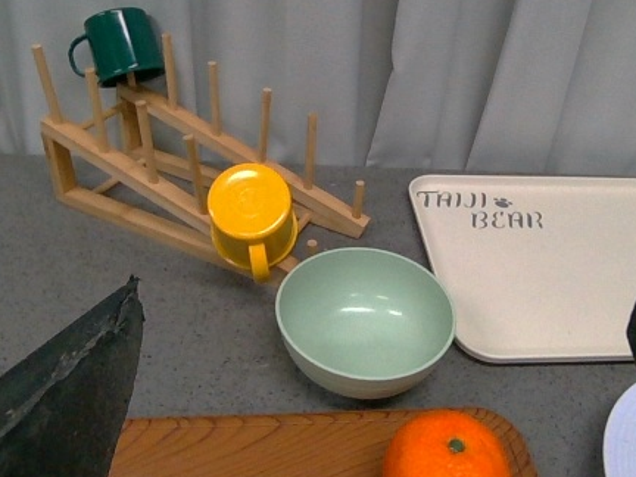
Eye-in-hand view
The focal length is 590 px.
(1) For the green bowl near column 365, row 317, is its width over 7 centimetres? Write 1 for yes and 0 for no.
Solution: 1
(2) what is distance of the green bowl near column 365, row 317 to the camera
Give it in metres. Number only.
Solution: 0.499
